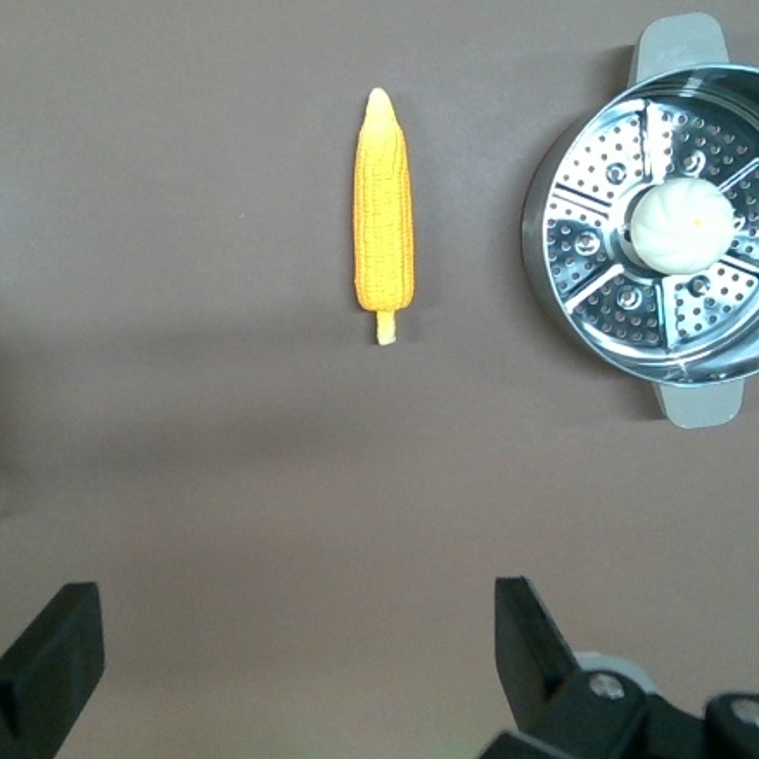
Q: What does the corn located at (x=384, y=223) measure across? (Unit: centimetres)
A: 4.9
Q: how far away is the corn located at (x=384, y=223) from the camera in this shot
(Unit: centimetres)
A: 53.9
Q: Can u tell how long the corn located at (x=384, y=223) is
(Unit: centimetres)
A: 20.7
